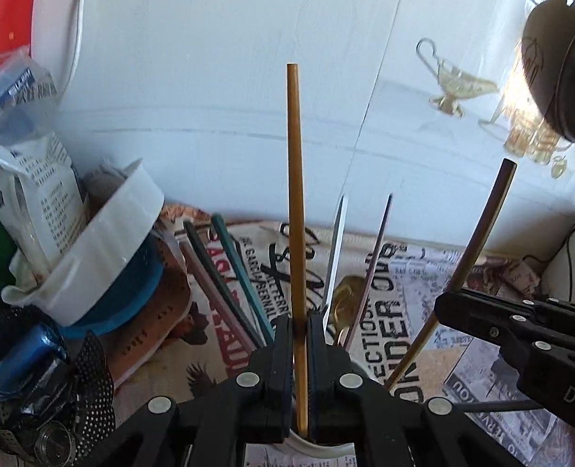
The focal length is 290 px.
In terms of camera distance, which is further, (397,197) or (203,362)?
(397,197)

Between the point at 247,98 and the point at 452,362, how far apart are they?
0.411m

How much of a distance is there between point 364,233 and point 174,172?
0.900ft

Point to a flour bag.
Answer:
[36,194]

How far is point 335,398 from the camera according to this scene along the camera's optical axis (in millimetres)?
70

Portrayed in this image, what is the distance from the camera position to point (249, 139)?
0.310 metres

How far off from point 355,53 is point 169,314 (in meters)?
0.336

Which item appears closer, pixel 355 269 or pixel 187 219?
pixel 187 219

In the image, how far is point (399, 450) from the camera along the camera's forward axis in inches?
1.81

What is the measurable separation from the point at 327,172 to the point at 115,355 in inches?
12.49

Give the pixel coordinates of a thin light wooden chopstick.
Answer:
(295, 185)

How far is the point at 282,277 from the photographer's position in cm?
38.0

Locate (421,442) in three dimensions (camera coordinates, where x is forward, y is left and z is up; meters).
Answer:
(0.053, -0.034, -0.054)

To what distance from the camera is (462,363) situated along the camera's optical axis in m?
0.309

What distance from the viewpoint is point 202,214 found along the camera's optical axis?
356mm

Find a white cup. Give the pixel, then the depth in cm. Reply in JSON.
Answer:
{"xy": [324, 449], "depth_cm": 15.2}

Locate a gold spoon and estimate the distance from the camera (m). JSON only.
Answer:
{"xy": [348, 294], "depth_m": 0.202}

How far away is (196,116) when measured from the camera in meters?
0.287

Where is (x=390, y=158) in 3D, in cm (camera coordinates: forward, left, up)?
(32.9, -12.6, 9.4)

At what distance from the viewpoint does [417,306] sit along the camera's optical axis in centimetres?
37.6

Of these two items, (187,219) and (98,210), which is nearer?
(98,210)
